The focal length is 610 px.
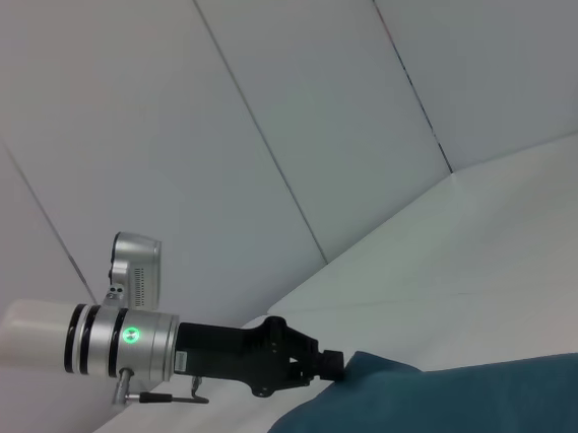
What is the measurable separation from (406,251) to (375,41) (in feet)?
1.85

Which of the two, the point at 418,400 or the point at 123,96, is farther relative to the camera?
the point at 123,96

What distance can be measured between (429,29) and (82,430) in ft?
3.18

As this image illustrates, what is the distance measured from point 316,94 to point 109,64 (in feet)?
1.31

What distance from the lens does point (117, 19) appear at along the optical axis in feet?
3.35

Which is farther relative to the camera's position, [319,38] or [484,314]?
[319,38]

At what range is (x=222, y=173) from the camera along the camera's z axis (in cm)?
107.8

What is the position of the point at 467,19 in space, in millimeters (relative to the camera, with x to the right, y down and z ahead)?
(342, -377, 1186)

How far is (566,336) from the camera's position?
0.48 m

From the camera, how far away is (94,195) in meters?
0.96

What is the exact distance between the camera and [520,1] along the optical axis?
1.10 meters

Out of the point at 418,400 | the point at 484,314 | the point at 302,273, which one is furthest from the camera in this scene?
the point at 302,273

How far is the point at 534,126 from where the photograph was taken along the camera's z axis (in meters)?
1.18

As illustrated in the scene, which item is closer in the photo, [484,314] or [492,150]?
[484,314]

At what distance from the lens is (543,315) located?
530mm

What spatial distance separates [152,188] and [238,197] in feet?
0.51

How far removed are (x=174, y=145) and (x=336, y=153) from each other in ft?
1.10

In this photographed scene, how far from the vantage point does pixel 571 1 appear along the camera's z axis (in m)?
1.04

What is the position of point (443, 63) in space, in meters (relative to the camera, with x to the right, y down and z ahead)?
(0.315, -0.313, 1.263)

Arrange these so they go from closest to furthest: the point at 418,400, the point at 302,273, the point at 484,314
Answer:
the point at 418,400, the point at 484,314, the point at 302,273

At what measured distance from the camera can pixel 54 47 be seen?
96.2 centimetres

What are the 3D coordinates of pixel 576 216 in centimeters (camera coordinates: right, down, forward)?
(33.7, 0.0, 72.6)

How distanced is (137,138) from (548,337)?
722mm
